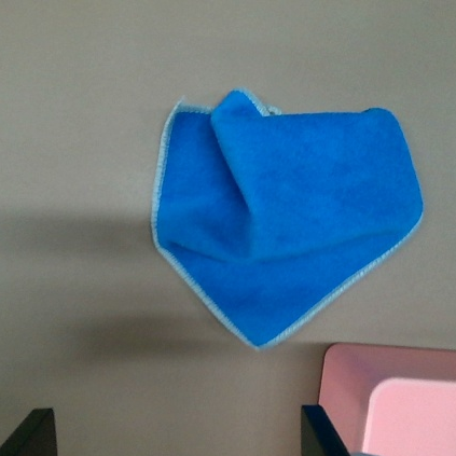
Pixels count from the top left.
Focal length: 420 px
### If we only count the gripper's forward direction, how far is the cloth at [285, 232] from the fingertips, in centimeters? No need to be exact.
14

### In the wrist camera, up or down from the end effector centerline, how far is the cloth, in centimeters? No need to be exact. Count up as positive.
+6

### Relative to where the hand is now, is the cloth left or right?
right

